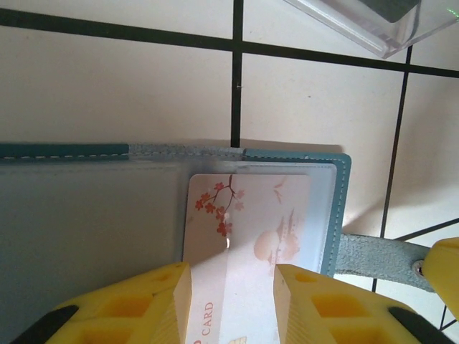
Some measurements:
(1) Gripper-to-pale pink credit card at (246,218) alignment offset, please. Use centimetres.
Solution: 0.5 cm right, 0.8 cm up
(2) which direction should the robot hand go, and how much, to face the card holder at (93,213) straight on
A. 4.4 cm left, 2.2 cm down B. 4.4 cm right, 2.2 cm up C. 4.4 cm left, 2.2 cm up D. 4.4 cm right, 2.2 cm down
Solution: C.
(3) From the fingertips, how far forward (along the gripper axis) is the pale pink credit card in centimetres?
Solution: 2.1 cm
